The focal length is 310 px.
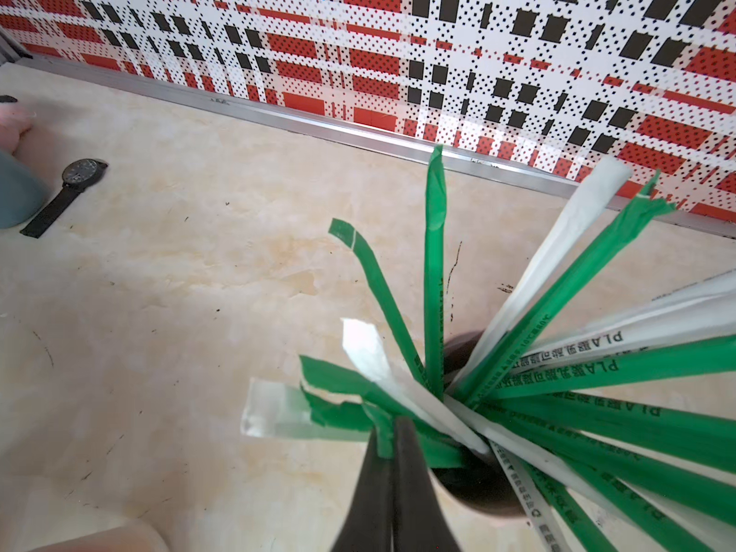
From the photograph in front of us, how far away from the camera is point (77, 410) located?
0.971 ft

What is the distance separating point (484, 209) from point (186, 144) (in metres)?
0.404

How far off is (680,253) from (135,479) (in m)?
0.582

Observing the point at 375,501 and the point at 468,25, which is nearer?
the point at 375,501

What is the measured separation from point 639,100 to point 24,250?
696 millimetres

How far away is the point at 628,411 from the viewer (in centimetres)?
13.6

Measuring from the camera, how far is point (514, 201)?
0.370 metres

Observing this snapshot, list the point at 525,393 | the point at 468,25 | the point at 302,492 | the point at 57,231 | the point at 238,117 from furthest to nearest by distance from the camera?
1. the point at 238,117
2. the point at 57,231
3. the point at 468,25
4. the point at 302,492
5. the point at 525,393

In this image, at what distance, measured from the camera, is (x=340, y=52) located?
0.400 m

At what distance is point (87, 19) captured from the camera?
1.590 ft

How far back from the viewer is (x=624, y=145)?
352 mm

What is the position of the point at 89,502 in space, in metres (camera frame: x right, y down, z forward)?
(-0.221, 0.168, 0.265)

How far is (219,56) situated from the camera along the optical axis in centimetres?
47.1

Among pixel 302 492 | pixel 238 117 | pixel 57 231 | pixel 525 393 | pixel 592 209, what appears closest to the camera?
pixel 592 209

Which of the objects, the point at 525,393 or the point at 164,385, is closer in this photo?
the point at 525,393

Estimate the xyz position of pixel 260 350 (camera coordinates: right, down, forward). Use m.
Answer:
(-0.103, 0.067, 0.310)

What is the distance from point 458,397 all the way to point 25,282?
0.455 meters

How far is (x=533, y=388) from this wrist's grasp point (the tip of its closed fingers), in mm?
118

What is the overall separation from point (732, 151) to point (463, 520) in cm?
45.2

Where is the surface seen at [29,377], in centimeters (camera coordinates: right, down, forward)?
(-31.2, 8.8, 31.1)

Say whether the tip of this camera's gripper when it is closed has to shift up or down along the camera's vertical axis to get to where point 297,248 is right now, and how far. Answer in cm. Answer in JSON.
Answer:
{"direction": "up", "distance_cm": 7.9}

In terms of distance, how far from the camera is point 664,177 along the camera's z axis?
35.5 centimetres

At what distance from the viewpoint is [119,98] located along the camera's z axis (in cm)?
48.2

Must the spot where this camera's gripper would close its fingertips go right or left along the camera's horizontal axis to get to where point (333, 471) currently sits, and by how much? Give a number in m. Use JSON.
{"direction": "left", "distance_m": 0.035}

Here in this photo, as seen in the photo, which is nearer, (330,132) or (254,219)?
(254,219)

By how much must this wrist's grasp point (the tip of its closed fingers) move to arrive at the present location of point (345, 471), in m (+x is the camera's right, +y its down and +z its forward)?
(-0.026, 0.102, 0.165)

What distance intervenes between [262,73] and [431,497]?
1.793ft
